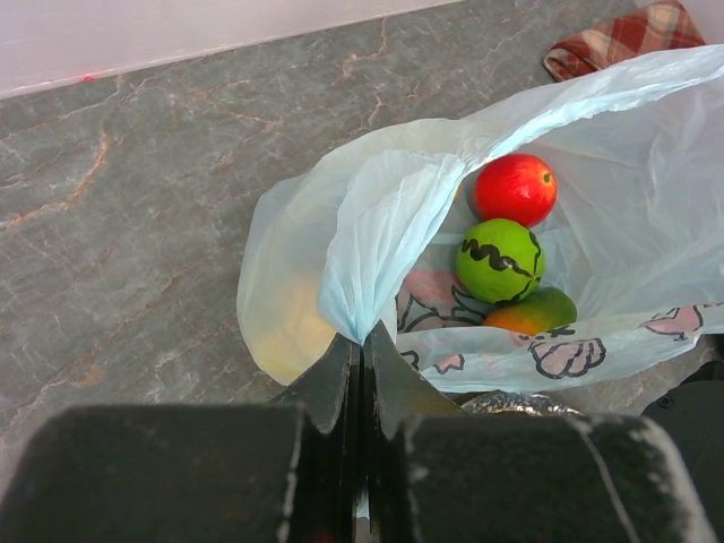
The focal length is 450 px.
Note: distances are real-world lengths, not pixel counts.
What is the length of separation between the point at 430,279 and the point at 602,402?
227mm

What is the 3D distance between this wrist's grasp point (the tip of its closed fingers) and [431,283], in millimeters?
303

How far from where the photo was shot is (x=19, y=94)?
400 millimetres

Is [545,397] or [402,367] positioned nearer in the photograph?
[402,367]

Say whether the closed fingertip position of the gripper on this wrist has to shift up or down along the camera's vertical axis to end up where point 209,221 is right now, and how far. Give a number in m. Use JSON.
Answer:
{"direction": "up", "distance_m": 0.067}

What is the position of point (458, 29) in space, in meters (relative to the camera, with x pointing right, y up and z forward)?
(0.115, 0.309, 0.559)

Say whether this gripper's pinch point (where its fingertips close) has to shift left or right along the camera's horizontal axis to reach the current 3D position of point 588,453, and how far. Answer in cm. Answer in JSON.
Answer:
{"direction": "right", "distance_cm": 1.8}

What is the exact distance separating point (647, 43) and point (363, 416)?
732mm

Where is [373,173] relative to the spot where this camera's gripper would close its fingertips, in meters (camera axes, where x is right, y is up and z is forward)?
(0.004, 0.053, 0.006)

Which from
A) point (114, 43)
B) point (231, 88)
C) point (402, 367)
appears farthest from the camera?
point (231, 88)

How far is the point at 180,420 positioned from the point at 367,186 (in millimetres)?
126

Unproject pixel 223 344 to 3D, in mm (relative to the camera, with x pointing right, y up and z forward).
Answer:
(-127, -63, 387)

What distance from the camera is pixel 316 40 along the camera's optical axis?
49.9cm

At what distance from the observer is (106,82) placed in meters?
0.42

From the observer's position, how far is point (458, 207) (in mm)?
471

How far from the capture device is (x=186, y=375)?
372 mm

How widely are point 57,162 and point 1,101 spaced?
0.08 meters

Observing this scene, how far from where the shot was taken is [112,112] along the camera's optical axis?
418 mm

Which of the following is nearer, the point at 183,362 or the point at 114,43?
the point at 183,362

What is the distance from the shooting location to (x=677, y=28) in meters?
0.61

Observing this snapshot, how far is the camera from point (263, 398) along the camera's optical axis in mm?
383

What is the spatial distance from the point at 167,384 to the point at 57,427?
0.37m

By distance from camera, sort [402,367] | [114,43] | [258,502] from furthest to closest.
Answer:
[114,43] > [402,367] > [258,502]

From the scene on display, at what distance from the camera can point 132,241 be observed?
39.1 cm

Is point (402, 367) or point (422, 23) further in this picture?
point (422, 23)

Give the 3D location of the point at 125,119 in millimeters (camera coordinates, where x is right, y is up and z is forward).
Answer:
(-232, 146, 418)

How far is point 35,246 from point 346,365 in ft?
1.27
